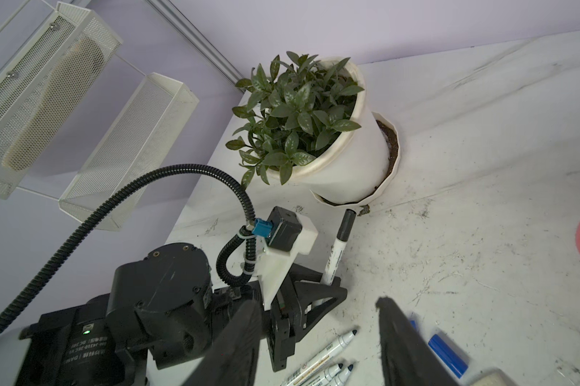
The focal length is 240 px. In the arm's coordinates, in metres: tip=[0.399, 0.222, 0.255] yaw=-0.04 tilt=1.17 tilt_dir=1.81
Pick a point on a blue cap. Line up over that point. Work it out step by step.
Blue cap: at (453, 361)
Going straight down, the gripper lands at: (433, 339)
Offset right in the image ≈ 0.014 m
Offset up in the image ≈ -0.017 m
Image right, in the arm's axes = (cos(yaw), sin(yaw)) = (cos(-0.04), sin(-0.04)) = (0.999, -0.040)
Image up, in the arm's axes = (-sin(yaw), cos(yaw)) = (0.040, 0.999)
Move = offset right * image right + offset up * image up = 0.014 * (0.999, -0.040) + (-0.017) * (0.040, 0.999) = (0.013, -0.018) m
Target = tip + move = (0.399, 0.222) + (0.013, -0.018) = (0.412, 0.204) m
Length of the move = sqrt(0.013^2 + (-0.018)^2) = 0.022 m
Lined up before the move (within 0.02 m)? 0.022 >= 0.02, so no
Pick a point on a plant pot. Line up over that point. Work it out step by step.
Plant pot: at (345, 173)
Going straight down, the gripper lands at: (433, 339)
Offset right in the image ≈ -0.042 m
Offset up in the image ≈ 0.158 m
Image right, in the arm's axes = (cos(yaw), sin(yaw)) = (cos(-0.04), sin(-0.04)) = (0.999, -0.040)
Image up, in the arm's axes = (-sin(yaw), cos(yaw)) = (0.040, 0.999)
Move = offset right * image right + offset up * image up = -0.042 * (0.999, -0.040) + 0.158 * (0.040, 0.999) = (-0.036, 0.160) m
Target = tip + move = (0.399, 0.222) + (-0.036, 0.160) = (0.363, 0.382) m
Length of the move = sqrt((-0.036)^2 + 0.160^2) = 0.164 m
Lined up before the move (within 0.02 m)? 0.164 >= 0.02, so no
